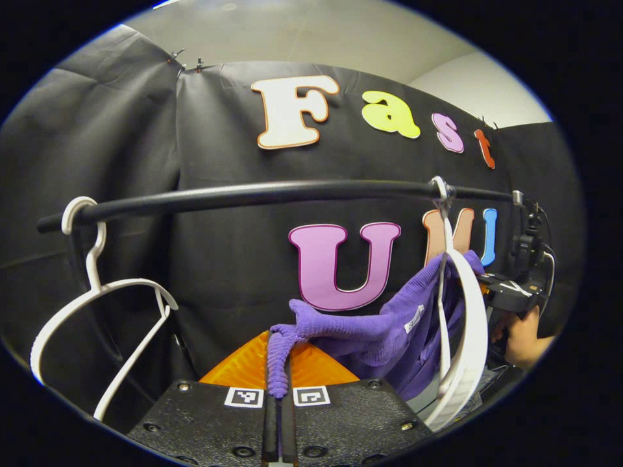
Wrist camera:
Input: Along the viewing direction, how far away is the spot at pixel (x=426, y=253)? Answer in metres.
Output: It's roughly 0.59 metres from the lens.
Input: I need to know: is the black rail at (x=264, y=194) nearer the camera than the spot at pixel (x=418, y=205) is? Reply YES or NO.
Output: YES
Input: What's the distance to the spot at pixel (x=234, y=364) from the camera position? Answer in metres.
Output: Estimated at 0.08 metres.
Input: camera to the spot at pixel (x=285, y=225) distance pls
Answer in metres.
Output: The depth is 0.51 metres.
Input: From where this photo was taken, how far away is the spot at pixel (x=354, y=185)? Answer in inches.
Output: 6 inches from the camera.
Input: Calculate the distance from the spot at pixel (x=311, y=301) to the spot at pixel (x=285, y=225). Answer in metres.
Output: That's roughly 0.24 metres.
